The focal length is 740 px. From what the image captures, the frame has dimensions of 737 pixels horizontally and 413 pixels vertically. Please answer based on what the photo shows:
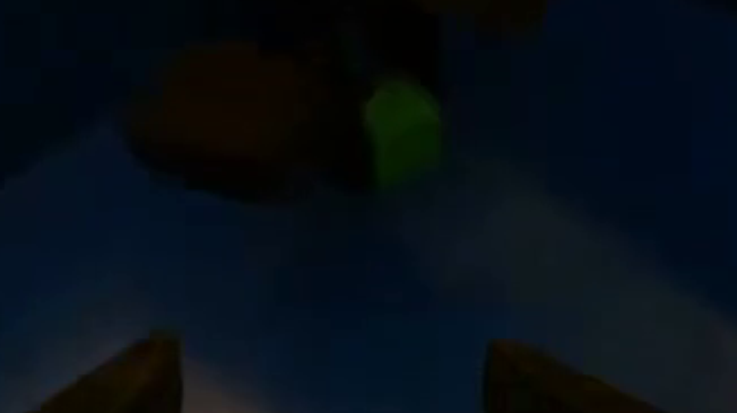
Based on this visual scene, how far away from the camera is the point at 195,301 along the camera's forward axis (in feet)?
0.935

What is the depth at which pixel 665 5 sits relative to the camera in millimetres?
372

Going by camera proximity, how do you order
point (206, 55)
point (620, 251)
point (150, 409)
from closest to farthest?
point (150, 409)
point (206, 55)
point (620, 251)

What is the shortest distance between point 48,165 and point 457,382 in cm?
21.6

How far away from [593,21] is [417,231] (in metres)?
0.148

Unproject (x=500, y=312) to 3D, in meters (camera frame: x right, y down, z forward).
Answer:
(0.047, 0.039, 0.275)

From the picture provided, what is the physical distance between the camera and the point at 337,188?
318mm

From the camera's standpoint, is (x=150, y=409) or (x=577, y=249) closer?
(x=150, y=409)

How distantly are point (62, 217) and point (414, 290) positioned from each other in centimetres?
16.1

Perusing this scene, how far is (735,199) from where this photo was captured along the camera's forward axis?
0.978 ft

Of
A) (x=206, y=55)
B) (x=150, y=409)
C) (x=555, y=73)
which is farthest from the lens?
(x=555, y=73)

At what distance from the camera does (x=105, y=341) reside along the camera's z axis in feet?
0.904

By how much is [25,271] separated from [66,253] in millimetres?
19

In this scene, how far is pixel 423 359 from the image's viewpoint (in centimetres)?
26.4

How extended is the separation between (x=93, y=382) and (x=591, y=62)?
31.4 cm

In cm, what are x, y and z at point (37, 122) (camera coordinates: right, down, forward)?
(-15.5, -4.0, 32.7)

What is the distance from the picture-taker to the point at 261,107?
0.221 metres

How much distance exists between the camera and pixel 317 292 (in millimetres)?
285

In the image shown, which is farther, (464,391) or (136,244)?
(136,244)

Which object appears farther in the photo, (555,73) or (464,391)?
(555,73)

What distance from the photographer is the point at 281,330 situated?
0.275 meters

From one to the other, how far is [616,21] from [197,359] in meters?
0.250

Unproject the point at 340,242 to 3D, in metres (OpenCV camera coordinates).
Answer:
(-0.012, 0.015, 0.300)
